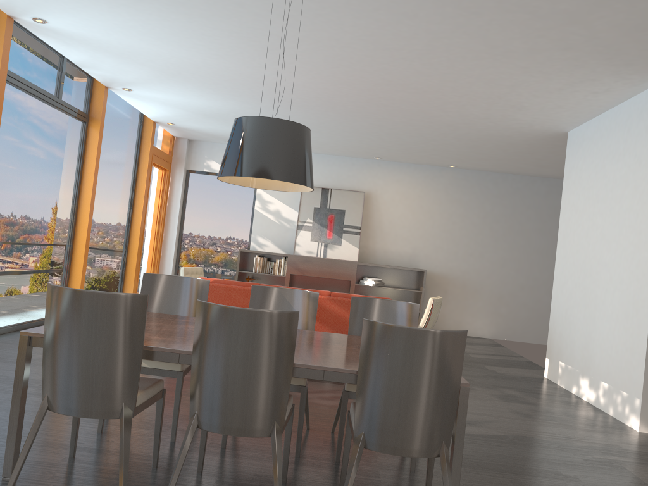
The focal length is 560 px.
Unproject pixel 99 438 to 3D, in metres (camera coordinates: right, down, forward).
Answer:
(-1.33, 1.19, 3.33)

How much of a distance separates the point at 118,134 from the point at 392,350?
732cm

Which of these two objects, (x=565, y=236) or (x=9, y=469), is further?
(x=565, y=236)

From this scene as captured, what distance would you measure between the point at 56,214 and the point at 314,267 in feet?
14.7

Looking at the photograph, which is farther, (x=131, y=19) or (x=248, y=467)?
(x=131, y=19)

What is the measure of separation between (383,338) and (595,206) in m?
4.70

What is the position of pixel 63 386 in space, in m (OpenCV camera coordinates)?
(-1.17, 0.67, 2.52)

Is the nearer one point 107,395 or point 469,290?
point 107,395

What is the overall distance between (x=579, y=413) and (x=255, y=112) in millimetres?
5578

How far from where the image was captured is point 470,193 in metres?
10.7

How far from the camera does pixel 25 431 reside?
3.32 meters

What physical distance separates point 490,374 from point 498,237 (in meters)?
4.33

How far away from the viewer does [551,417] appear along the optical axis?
5.06m

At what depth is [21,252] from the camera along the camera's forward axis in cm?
630

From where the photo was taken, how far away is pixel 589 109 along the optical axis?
620cm

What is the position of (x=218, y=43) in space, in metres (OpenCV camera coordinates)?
(-1.02, -1.88, 5.43)

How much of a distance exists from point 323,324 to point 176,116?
473 cm

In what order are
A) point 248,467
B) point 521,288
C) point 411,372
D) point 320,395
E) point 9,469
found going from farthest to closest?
1. point 521,288
2. point 320,395
3. point 248,467
4. point 9,469
5. point 411,372

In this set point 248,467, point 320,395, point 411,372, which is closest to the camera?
point 411,372

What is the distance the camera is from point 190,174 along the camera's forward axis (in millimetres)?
10926

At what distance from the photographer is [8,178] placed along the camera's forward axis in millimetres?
5899

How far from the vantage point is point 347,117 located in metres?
7.73

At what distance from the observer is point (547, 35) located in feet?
14.6
